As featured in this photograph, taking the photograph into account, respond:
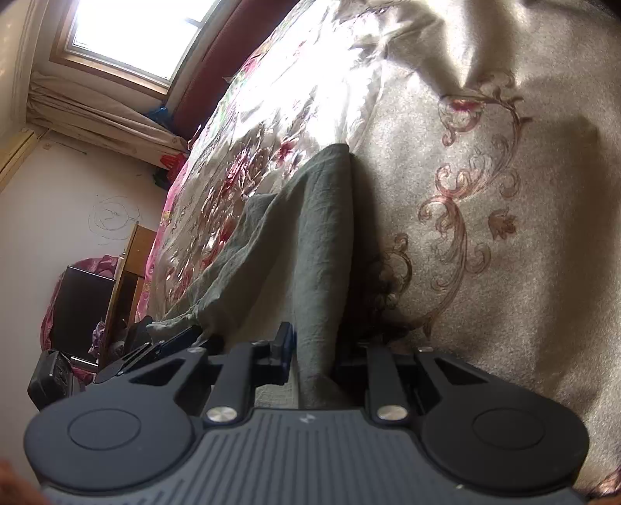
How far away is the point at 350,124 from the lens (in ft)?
0.649

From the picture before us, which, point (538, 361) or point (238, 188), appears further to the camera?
point (238, 188)

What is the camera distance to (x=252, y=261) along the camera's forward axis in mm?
193

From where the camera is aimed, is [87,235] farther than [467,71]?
Yes

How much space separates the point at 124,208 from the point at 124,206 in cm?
2.5

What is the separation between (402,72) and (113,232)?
8.288 feet

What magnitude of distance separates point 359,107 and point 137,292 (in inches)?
66.31

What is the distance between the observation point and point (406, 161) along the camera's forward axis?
0.144m

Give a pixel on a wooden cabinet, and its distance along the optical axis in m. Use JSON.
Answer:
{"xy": [124, 280], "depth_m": 1.517}

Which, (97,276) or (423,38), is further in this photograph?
(97,276)

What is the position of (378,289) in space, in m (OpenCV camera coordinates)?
(0.034, 0.013, 0.135)

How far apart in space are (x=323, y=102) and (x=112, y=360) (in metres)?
1.627

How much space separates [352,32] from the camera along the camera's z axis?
11.69 inches

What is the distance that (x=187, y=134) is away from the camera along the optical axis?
7.262 feet

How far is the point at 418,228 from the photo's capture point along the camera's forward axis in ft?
0.418

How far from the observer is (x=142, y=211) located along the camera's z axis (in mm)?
2320

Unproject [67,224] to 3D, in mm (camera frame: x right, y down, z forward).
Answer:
(-1950, -303, 1759)

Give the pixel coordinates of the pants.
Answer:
(311, 233)

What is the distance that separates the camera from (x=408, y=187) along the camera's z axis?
13.9 centimetres
